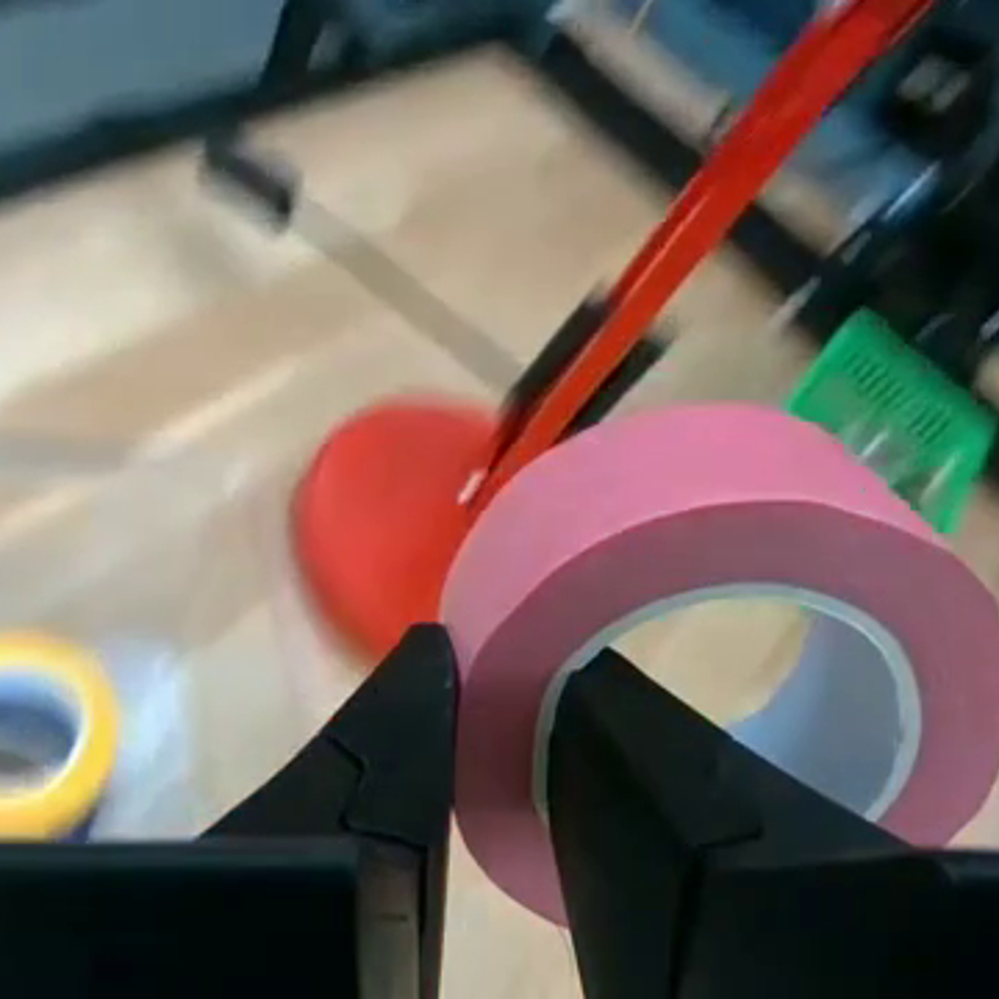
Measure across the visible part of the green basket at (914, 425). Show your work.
Physical span ~ 11.9 cm
Opposite edges: (822, 354), (976, 477)
Span in the image = sqrt((976 - 822)**2 + (477 - 354)**2) = 197 px
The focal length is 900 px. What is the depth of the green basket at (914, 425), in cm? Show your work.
Depth = focal length * physical span / span in the image = 900 * 11.9 / 197 = 54.4 cm
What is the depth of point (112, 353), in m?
0.430
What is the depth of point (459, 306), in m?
0.542
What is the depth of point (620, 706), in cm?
8.2
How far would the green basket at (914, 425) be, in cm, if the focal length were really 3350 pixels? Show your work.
Depth = focal length * physical span / span in the image = 3350 * 11.9 / 197 = 202.4 cm
